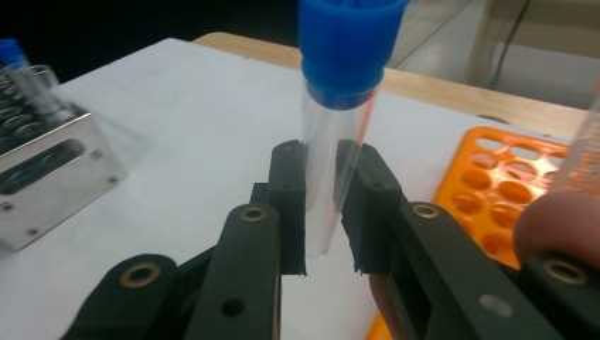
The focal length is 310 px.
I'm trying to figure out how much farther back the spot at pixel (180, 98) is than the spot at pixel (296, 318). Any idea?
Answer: approx. 21.4 cm
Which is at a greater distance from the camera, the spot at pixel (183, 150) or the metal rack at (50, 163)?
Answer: the spot at pixel (183, 150)
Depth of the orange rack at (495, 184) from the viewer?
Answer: approx. 19.4 cm
